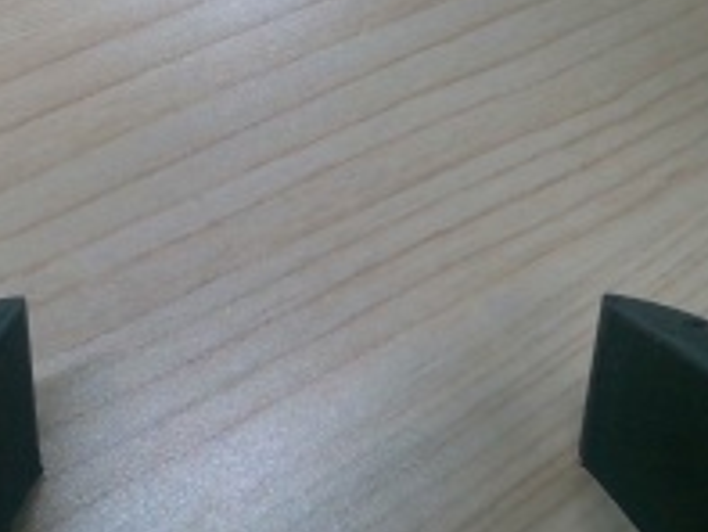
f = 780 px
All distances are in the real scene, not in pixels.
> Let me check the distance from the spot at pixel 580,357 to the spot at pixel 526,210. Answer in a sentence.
That's roughly 2.7 cm.
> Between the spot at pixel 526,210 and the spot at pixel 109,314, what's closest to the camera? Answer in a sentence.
It looks like the spot at pixel 109,314 is nearer.
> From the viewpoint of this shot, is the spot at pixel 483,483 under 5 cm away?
No.
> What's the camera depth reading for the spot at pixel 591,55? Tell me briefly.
Roughly 15.9 cm from the viewpoint.
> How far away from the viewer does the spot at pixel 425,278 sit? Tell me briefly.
Around 12.6 cm.
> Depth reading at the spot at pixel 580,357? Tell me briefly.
12.4 cm.
